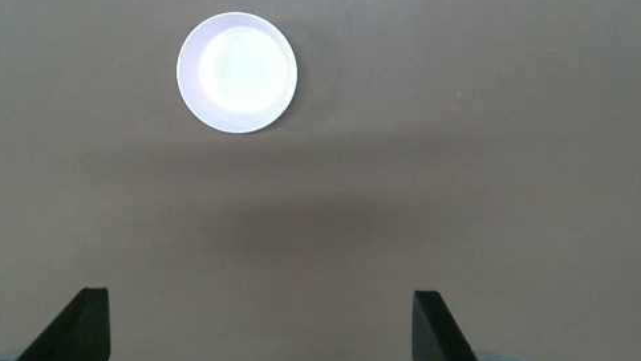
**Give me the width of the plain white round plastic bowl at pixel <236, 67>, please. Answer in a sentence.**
To fit around the plain white round plastic bowl at pixel <236, 67>, the fingers should spread 0.123 metres.

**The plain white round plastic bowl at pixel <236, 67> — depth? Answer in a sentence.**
The range from the camera to the plain white round plastic bowl at pixel <236, 67> is 0.547 metres.

